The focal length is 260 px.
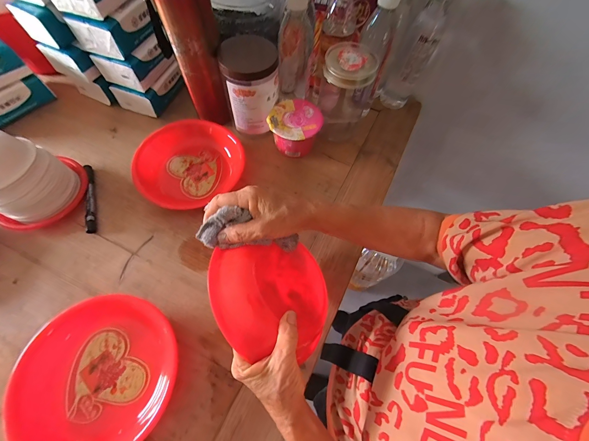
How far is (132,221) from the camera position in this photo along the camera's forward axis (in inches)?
18.03

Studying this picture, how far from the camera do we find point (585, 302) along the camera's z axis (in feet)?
0.596

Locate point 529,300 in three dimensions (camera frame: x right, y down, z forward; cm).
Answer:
(19.0, 6.5, 21.4)

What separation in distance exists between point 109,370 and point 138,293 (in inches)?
4.14

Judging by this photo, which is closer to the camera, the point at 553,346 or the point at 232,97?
the point at 553,346

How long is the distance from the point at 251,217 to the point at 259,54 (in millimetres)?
306

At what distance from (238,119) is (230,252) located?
30.3 centimetres

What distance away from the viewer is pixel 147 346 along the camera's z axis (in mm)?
369

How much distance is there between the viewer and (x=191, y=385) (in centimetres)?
36.3

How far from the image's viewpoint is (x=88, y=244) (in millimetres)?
434

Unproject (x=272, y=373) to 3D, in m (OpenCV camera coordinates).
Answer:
(-0.023, 0.159, 0.274)

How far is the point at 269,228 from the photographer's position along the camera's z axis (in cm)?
29.6

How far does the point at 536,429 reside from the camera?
0.156 m

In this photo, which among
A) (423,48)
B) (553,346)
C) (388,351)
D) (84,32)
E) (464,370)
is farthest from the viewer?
(423,48)

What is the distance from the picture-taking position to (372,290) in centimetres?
130.4

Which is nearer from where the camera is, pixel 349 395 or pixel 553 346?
pixel 553 346

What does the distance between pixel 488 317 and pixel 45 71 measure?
916 mm

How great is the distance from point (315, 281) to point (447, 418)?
7.70 inches

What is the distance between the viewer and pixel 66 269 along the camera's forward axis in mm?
419

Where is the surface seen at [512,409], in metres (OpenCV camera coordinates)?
(0.145, 0.125, 0.175)

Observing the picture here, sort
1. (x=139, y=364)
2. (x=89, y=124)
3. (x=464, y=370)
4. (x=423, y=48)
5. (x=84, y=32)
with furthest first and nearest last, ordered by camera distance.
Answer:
1. (x=89, y=124)
2. (x=423, y=48)
3. (x=84, y=32)
4. (x=139, y=364)
5. (x=464, y=370)

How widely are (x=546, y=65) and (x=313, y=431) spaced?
2.301 feet

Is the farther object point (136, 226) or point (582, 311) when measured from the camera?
point (136, 226)
